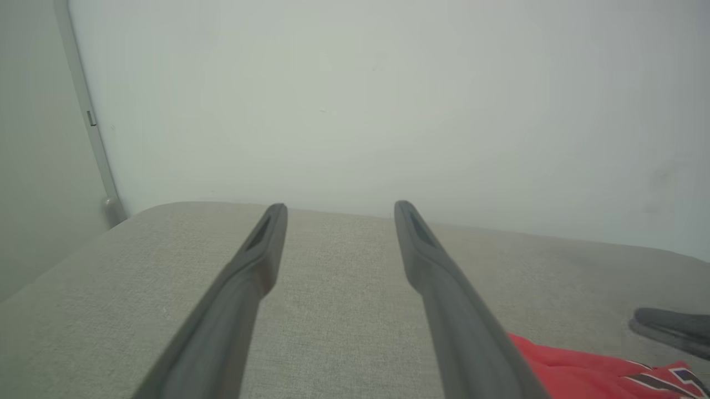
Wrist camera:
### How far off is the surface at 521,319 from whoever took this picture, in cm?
29.9

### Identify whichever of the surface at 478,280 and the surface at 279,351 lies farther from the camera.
surface at 478,280

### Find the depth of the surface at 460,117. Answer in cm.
59.6

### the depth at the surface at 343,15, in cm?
53.6

